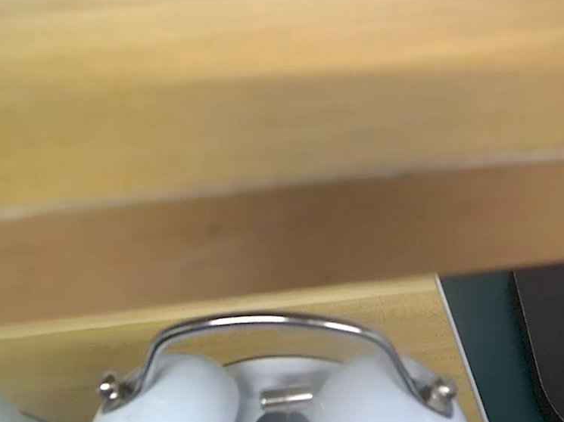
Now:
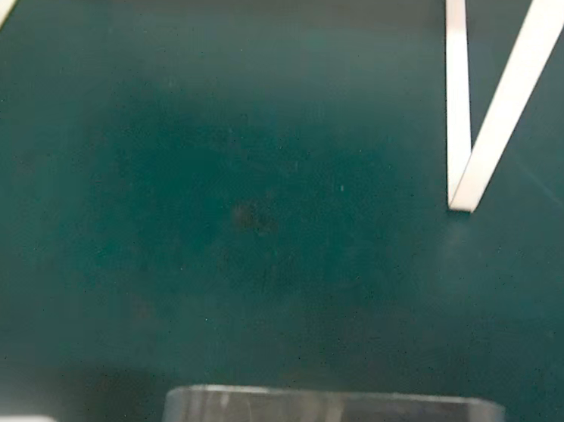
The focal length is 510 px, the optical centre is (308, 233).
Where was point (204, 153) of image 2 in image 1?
out of view
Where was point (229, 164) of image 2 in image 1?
out of view
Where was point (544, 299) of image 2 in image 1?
out of view
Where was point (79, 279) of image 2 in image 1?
out of view
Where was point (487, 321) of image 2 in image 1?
out of view
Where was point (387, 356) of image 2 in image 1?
out of view
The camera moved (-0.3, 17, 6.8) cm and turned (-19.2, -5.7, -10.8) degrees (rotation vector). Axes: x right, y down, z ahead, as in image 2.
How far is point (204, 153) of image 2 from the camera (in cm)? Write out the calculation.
Same point in image 1: out of view, so can't triangulate
Depth by eye: about 27.6 cm
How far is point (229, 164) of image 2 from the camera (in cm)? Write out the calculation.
Same point in image 1: out of view, so can't triangulate
Depth by eye: about 27.2 cm
